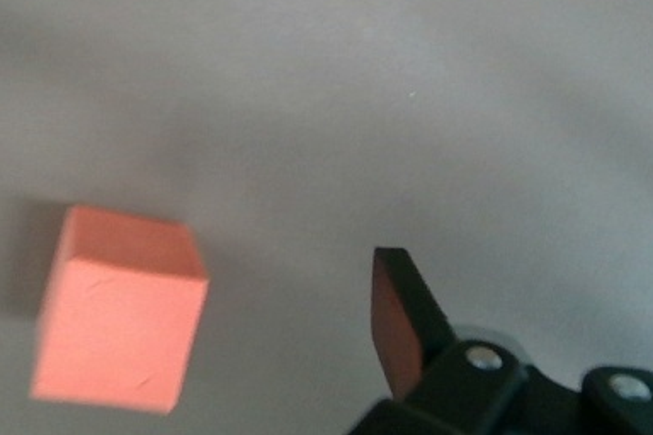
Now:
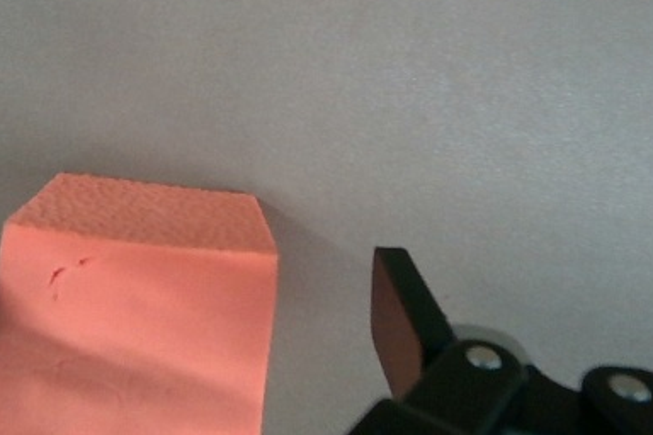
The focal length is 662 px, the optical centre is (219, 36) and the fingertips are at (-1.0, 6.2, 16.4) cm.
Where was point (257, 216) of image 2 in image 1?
[194, 246]
